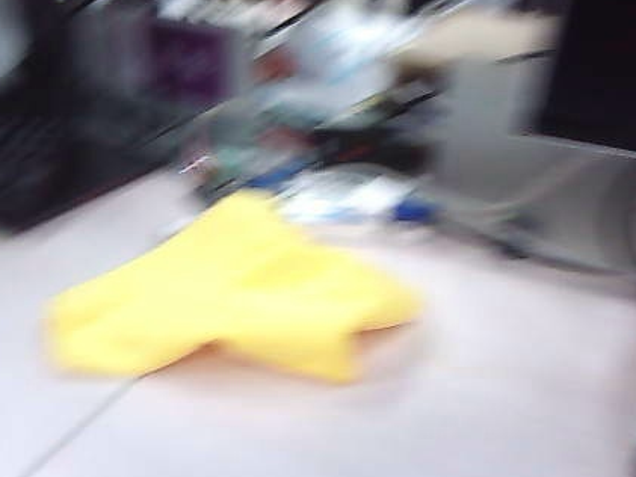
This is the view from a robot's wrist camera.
The spot at (219, 396) lies at roughly 471 mm from the camera.
Between the spot at (435, 421) and the spot at (343, 239), the one that lies farther from the camera is the spot at (343, 239).
The depth gap between the spot at (337, 323) and the farther spot at (484, 201) is 179 mm.
The z-distance from the camera to the spot at (627, 5) is 363 mm.
Seen from the camera, the spot at (55, 147) lies at a depth of 711 mm.
